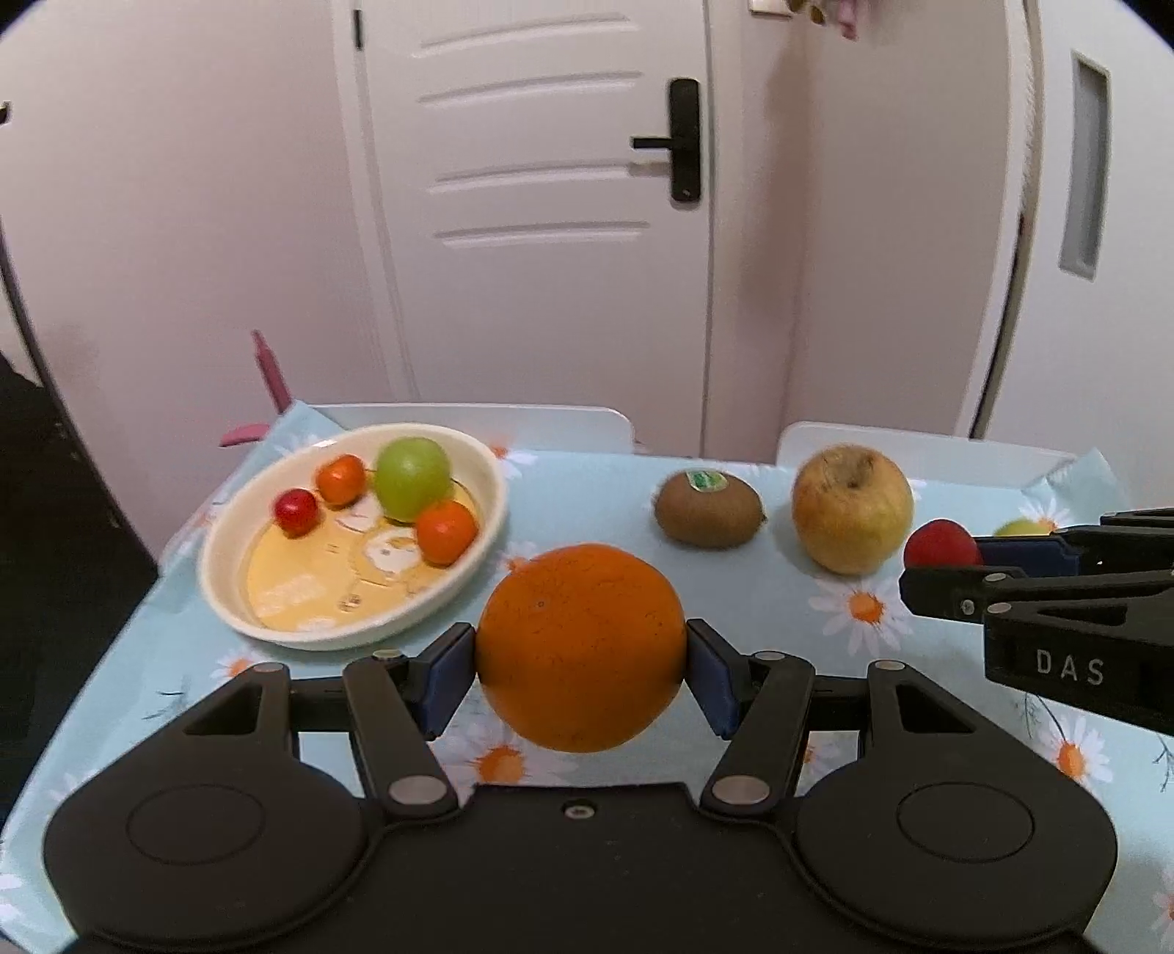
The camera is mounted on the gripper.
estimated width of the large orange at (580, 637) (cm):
5.3
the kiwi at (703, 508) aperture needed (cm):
4.4
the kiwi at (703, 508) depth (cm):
29.9
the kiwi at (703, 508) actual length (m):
0.064
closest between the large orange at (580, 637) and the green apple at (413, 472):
large orange
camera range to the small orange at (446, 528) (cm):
29.3
